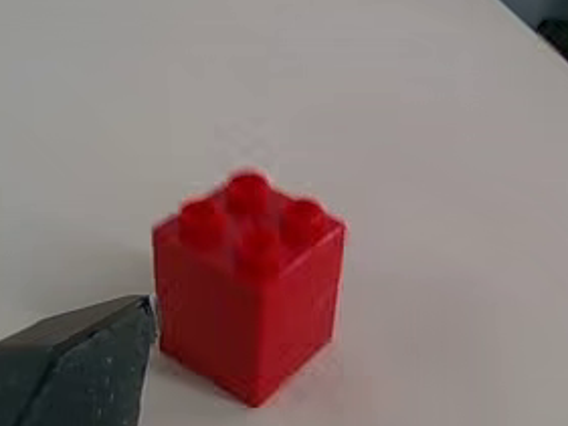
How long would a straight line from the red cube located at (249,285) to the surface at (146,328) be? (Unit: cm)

6.3

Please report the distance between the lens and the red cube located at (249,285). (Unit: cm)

16.8

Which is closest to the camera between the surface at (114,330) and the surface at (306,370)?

surface at (114,330)

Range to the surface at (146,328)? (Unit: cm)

10.5

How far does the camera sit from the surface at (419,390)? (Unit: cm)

18.8

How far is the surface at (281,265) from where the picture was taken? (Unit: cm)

17.1

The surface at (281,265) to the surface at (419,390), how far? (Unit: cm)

4.9

